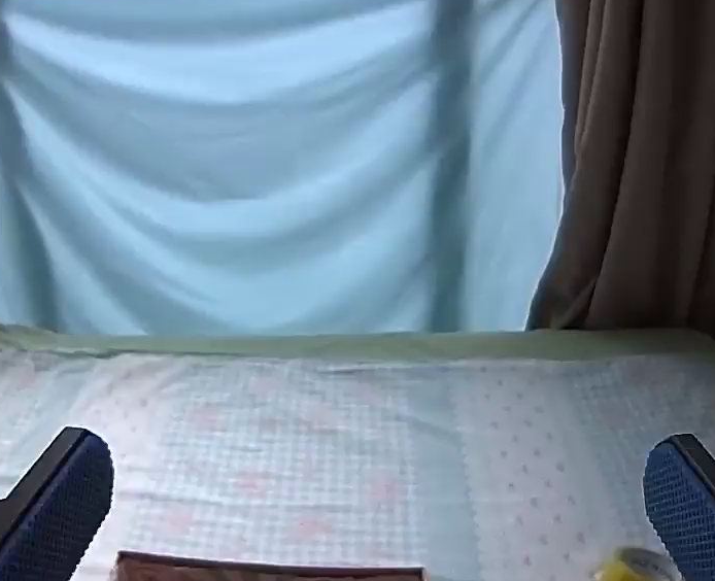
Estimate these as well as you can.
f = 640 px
The spot at (648, 359) lies at roughly 977 millimeters from the camera.
From the viewpoint, the spot at (470, 177) is farther than the spot at (222, 558) by approximately 496 millimeters.
From the lens, the spot at (461, 104) is about 1128 millimeters away.
